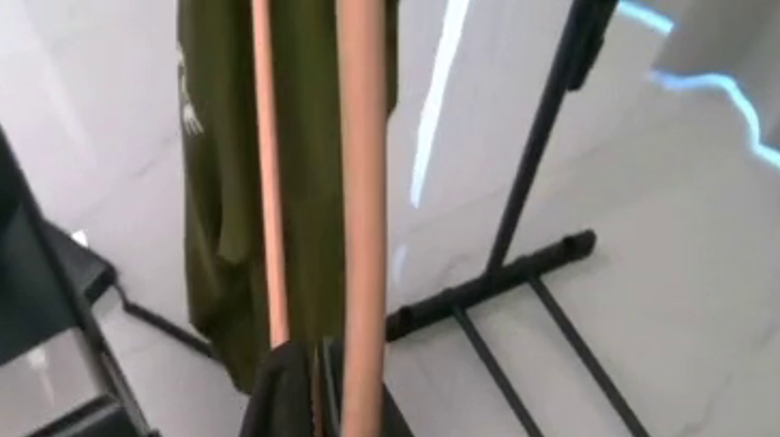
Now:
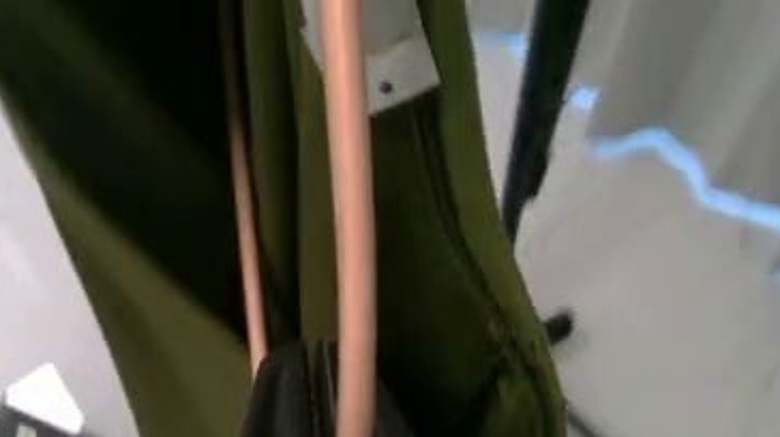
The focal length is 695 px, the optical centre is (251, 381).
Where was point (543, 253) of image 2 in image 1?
[583, 173]
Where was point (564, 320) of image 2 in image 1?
[586, 238]
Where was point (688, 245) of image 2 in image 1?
[728, 191]
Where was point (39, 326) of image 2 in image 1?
[81, 153]
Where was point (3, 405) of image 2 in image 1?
hidden
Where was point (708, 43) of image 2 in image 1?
out of view
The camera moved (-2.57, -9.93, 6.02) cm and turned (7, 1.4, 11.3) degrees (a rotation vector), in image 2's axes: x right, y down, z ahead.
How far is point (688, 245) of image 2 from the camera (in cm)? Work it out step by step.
Same point in image 1: (728, 191)
Lens distortion: too large to triangulate
Depth ~ 119.6 cm
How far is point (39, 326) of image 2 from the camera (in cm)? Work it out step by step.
Same point in image 1: (81, 153)
Lens distortion: small
Without the rotation = (81, 153) rotated by (-7, -1.4, -11.3) degrees = (36, 280)
Parallax in y = 280 - 326 = -46 px
Pixels from centre = 280 - 381 = -101 px
Depth = (focal length * move down - pixels from centre * move ahead) / parallax = (695 * (-9.93) - (-101) * 6.02) / (-46) = (-6901.35 - (-608.02)) / (-46) = -6293.33 / (-46) = 136.8 cm
